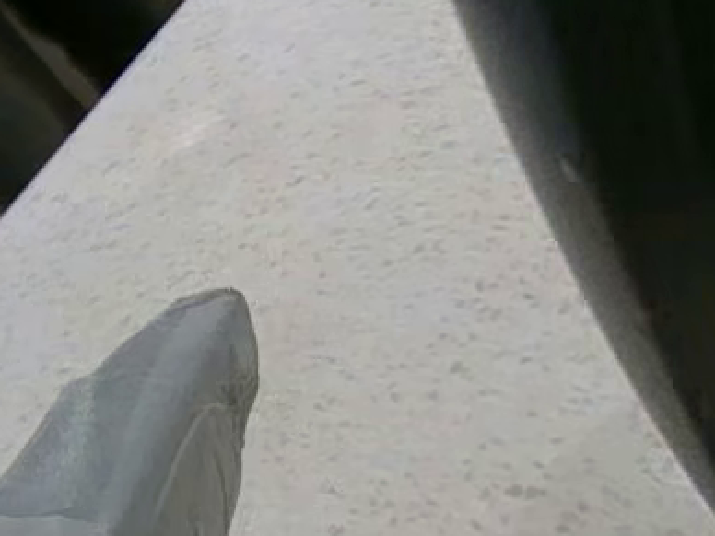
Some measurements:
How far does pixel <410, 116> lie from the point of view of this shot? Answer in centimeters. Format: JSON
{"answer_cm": 39.4}
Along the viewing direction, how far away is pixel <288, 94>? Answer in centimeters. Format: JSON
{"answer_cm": 43.8}
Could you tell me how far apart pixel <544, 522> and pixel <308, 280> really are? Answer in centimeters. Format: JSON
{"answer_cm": 12.6}
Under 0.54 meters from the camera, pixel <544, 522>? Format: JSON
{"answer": true}
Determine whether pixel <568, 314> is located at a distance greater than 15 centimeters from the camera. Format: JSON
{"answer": true}
